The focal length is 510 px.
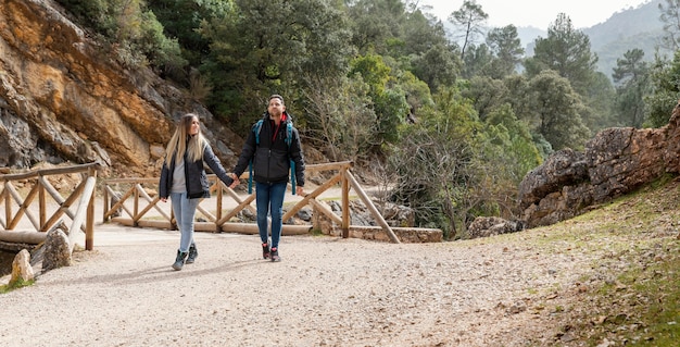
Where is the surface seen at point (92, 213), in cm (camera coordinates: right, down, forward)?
(-332, 54, 686)

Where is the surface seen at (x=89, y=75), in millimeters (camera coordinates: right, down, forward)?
(-9867, -3853, 20156)

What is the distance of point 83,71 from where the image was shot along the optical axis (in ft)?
65.6

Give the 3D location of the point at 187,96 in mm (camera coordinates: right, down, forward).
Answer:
(-7152, -3614, 23969)

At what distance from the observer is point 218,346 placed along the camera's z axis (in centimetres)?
345

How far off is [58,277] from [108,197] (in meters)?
8.72

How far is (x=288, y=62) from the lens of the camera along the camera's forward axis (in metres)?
25.2

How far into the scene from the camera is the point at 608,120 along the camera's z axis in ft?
178

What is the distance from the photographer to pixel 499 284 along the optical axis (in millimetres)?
4133

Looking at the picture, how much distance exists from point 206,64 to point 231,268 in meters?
21.1

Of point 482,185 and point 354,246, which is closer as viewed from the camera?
point 354,246

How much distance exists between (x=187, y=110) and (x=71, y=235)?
17.8 metres

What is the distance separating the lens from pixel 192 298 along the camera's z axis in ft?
15.4

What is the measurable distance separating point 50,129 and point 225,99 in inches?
322

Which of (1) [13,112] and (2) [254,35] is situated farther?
(2) [254,35]

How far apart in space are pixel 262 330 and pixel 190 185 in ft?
8.30

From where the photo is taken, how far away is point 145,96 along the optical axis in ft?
71.7

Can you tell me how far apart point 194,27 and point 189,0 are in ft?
4.49

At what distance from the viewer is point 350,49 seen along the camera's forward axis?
90.4 feet

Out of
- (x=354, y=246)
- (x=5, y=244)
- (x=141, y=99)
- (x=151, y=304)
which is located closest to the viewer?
(x=151, y=304)

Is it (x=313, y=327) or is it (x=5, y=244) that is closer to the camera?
(x=313, y=327)

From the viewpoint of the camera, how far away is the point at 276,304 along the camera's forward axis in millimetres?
4324

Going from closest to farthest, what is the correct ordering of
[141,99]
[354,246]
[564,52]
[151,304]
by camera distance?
[151,304] → [354,246] → [141,99] → [564,52]
